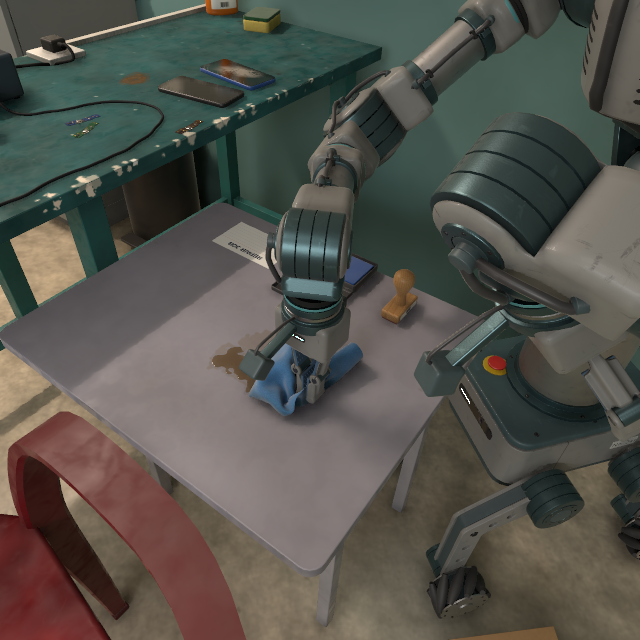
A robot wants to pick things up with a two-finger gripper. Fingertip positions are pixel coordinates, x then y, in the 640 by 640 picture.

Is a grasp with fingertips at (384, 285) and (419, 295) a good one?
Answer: Yes

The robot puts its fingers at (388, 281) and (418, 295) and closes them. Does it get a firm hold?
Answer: Yes

